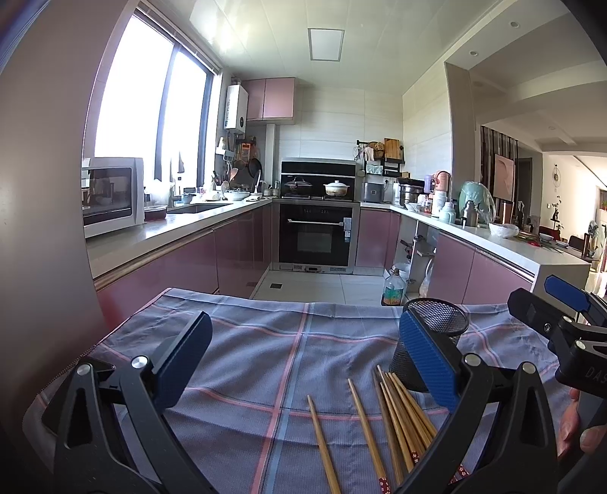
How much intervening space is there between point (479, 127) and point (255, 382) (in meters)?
4.013

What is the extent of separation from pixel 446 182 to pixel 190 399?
1971mm

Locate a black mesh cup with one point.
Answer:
[444,317]

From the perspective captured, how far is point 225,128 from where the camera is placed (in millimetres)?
2157

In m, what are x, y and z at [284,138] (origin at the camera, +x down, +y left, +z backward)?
(-1.337, 0.264, -2.712)

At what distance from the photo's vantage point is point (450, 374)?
0.202 feet

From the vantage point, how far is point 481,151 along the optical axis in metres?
2.555

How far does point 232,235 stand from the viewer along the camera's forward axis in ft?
4.275

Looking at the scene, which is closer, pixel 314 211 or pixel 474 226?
pixel 474 226

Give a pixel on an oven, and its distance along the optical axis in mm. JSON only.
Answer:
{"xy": [315, 235], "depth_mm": 2438}

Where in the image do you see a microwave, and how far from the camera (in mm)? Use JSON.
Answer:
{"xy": [112, 193], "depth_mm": 542}

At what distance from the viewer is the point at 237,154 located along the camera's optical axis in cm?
249.7

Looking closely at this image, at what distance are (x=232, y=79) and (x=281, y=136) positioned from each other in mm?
976

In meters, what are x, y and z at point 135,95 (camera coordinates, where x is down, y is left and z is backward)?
(-0.958, 1.082, -0.950)

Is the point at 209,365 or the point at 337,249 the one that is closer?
the point at 209,365

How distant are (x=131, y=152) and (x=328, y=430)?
1623 millimetres

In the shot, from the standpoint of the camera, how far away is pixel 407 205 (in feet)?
6.175

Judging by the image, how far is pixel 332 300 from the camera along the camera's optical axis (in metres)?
1.943

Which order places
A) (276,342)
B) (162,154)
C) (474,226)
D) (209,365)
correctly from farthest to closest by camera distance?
(162,154) > (474,226) > (276,342) > (209,365)

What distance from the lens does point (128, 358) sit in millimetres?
226

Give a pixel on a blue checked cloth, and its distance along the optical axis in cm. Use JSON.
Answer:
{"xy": [266, 349], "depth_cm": 30.4}
